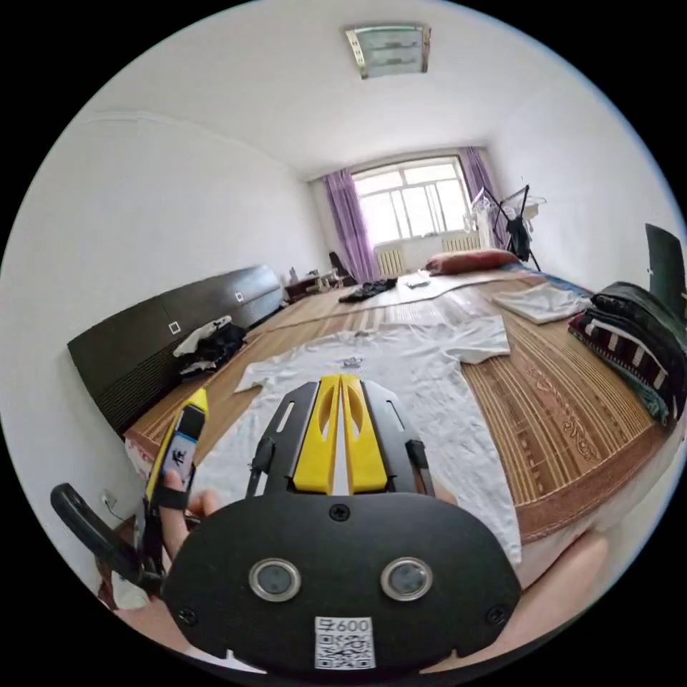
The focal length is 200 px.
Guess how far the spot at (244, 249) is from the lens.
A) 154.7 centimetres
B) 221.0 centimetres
B

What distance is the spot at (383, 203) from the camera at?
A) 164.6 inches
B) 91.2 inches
A

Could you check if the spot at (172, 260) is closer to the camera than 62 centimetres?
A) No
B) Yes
A

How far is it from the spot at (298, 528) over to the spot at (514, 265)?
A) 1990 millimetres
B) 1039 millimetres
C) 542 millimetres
A

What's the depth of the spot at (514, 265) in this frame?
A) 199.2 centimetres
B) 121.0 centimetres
B

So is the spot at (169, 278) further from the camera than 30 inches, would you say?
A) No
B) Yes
B

